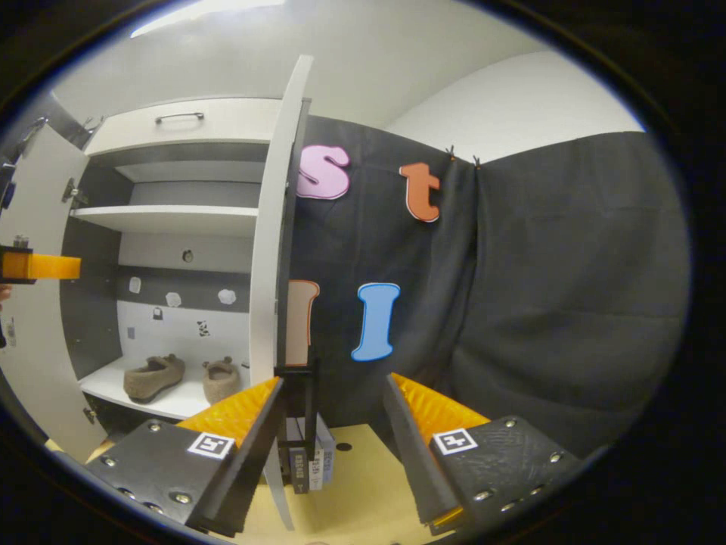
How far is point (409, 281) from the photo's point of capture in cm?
80.9

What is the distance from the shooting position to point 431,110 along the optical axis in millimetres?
1604

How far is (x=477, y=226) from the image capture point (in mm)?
895

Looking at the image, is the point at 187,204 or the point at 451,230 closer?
the point at 187,204

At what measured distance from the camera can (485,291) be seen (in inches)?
32.31

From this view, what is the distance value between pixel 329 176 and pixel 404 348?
70.2 cm

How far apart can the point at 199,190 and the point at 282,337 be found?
1.699 feet

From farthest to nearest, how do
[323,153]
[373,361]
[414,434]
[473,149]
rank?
[473,149] > [373,361] > [323,153] > [414,434]

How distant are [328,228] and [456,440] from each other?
2.272 feet

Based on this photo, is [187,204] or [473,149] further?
[473,149]

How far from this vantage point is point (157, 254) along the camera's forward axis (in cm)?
48.6

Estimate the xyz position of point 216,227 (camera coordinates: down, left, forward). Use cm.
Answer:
(-11.3, 31.1, 44.5)

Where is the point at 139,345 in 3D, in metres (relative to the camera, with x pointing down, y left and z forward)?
(0.246, 0.650, 0.456)

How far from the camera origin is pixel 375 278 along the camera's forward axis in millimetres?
764

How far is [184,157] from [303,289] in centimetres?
50.3

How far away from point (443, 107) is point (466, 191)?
1316 millimetres

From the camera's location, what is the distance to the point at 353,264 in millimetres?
736

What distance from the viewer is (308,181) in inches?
26.20

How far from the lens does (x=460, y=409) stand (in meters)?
0.096

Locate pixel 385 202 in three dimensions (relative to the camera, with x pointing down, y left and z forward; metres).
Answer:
(-0.260, -0.078, 0.769)

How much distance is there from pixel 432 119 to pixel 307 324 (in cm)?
199.9

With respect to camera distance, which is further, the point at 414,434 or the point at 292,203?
the point at 292,203

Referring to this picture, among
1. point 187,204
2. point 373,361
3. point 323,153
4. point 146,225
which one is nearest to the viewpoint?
point 146,225
